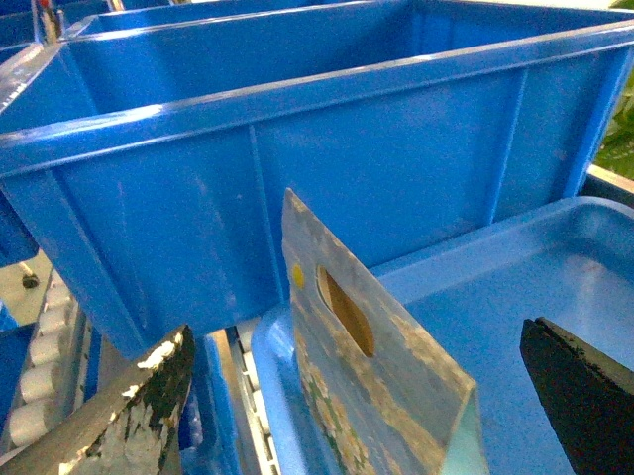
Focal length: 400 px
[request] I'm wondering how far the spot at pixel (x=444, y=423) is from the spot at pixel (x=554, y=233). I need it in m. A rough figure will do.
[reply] 0.31
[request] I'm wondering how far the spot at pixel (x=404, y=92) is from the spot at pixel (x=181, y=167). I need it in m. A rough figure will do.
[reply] 0.14
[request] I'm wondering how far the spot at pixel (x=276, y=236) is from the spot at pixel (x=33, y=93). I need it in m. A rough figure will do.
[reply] 0.20
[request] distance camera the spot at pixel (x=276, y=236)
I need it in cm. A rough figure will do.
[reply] 27
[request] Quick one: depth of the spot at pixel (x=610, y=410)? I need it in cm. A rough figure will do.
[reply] 8
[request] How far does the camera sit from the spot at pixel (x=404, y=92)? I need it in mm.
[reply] 254
